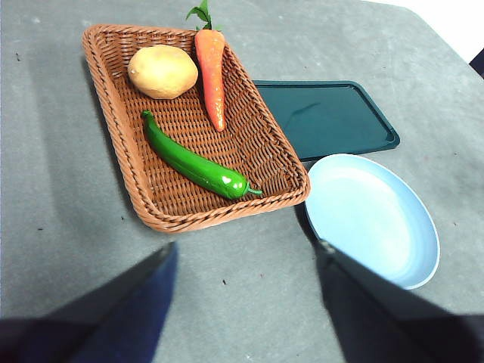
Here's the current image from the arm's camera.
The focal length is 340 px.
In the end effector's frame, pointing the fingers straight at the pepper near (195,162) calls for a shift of 5.7 cm to the left and 3.8 cm down.
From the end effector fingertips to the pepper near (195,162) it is 25.0 cm.
